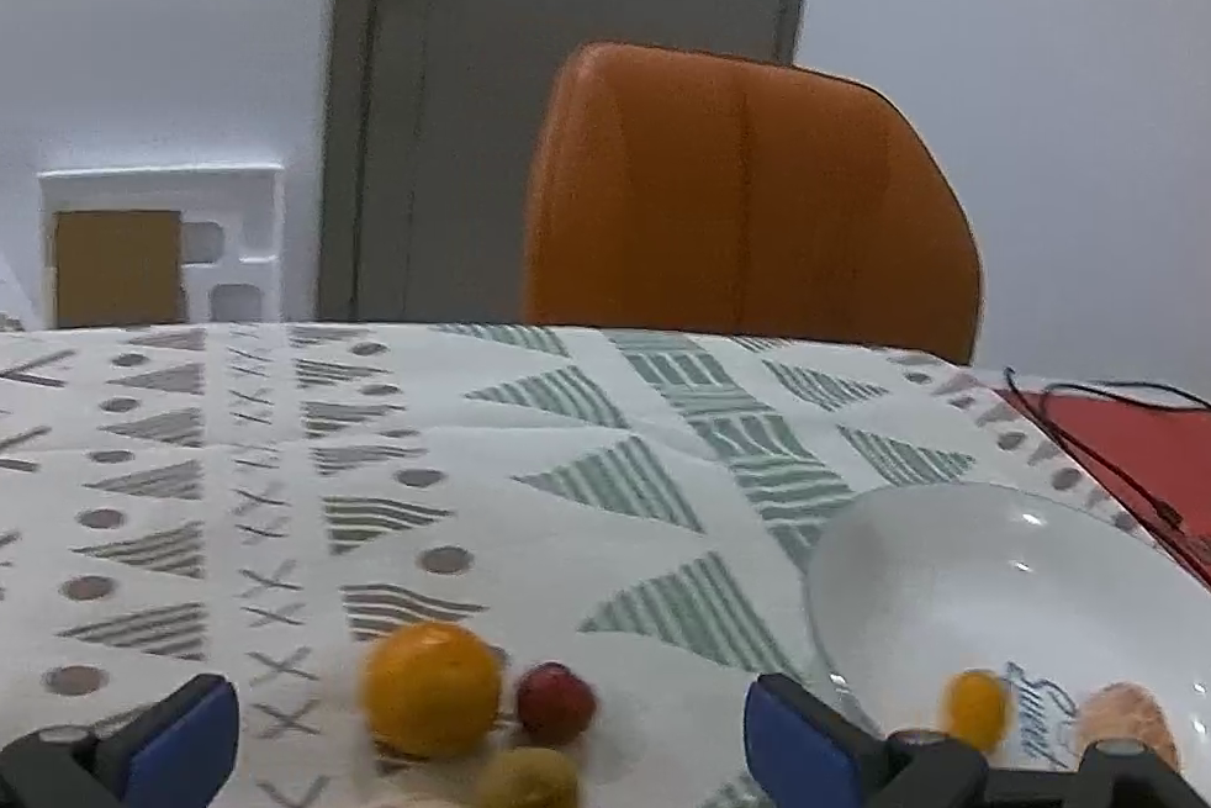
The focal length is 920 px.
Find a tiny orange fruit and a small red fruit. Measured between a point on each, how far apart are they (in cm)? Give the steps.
Tiny orange fruit: pixel (427, 679), depth: about 24.5 cm
Small red fruit: pixel (556, 706), depth: about 25.7 cm
Gap in the image plane: about 3.8 cm
Depth gap = 25.7 - 24.5 = 1.2 cm
Straight-line distance = sqrt(gap in the image plane^2 + depth gap^2) = sqrt(3.8^2 + 1.2^2) = 4.0 cm
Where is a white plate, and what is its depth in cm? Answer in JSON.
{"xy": [926, 584], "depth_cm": 32.6}
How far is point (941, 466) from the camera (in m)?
0.44
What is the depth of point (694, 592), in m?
0.33
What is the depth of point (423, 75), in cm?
156.7
